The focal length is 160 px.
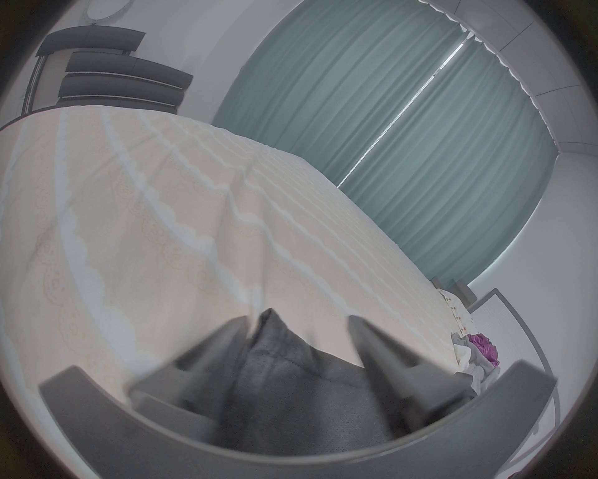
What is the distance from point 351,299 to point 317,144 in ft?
4.713

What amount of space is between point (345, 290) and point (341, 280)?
0.61 inches

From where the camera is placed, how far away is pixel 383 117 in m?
1.019

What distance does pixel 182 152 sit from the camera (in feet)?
0.599

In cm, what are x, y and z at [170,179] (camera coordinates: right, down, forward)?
(-13.4, -6.2, 13.5)

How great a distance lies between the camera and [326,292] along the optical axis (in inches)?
6.53

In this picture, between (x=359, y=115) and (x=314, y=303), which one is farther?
(x=359, y=115)

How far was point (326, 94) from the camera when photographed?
1095 mm

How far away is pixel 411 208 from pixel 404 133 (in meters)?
0.622

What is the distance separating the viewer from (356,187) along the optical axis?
131.3 centimetres

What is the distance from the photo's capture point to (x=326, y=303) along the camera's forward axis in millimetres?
153

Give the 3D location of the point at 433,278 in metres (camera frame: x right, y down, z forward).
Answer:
(1.354, 0.390, 1.312)

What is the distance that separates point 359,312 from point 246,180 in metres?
0.245

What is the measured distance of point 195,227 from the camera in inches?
4.65

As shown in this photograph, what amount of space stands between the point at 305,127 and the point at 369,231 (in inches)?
47.34

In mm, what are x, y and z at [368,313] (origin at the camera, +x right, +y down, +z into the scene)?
(89, 96, 187)

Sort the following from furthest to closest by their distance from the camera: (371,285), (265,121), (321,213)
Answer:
(265,121) → (321,213) → (371,285)

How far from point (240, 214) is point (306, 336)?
13.2cm

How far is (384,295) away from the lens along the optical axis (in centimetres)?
26.2

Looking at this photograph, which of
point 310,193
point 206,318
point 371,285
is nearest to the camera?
point 206,318

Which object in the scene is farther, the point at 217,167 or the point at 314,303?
the point at 217,167

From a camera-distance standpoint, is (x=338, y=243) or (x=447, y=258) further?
(x=447, y=258)

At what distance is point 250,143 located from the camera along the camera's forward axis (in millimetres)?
462
